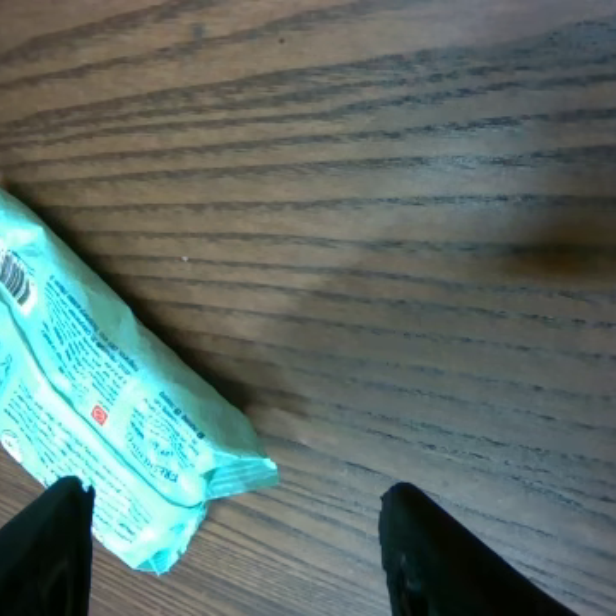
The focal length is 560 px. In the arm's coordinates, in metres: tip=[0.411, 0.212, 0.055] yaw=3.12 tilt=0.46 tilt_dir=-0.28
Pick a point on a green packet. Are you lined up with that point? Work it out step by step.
Green packet: at (103, 413)
Going straight down, the gripper lands at: (352, 374)
Gap right in the image ~ -0.066 m
Gap up in the image ~ -0.015 m
Image right, in the arm's axes = (cos(yaw), sin(yaw)) = (cos(3.12), sin(3.12)) = (-1.000, 0.022)
Image up, in the arm's axes = (-sin(yaw), cos(yaw)) = (-0.022, -1.000)
Move = gap right * image right + gap up * image up = -0.066 * (-1.000, 0.022) + (-0.015) * (-0.022, -1.000) = (0.066, 0.014) m
Target = tip + move = (0.411, 0.212) + (0.066, 0.014) = (0.477, 0.226) m
Distance to move = sqrt(0.066**2 + 0.014**2) = 0.067 m
Lined up (within 0.02 m)? 0.067 >= 0.02, so no
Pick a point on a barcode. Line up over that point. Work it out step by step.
Barcode: at (0, 262)
Going straight down, the gripper lands at: (352, 374)
Gap right in the image ~ -0.109 m
Gap up in the image ~ 0.023 m
Image right, in the arm's axes = (cos(yaw), sin(yaw)) = (cos(3.12), sin(3.12)) = (-1.000, 0.022)
Image up, in the arm's axes = (-sin(yaw), cos(yaw)) = (-0.022, -1.000)
Move = gap right * image right + gap up * image up = -0.109 * (-1.000, 0.022) + 0.023 * (-0.022, -1.000) = (0.108, -0.025) m
Target = tip + move = (0.411, 0.212) + (0.108, -0.025) = (0.519, 0.187) m
Distance to move = sqrt(0.108**2 + (-0.025)**2) = 0.111 m
Already lined up (within 0.02 m)? 0.111 >= 0.02, so no
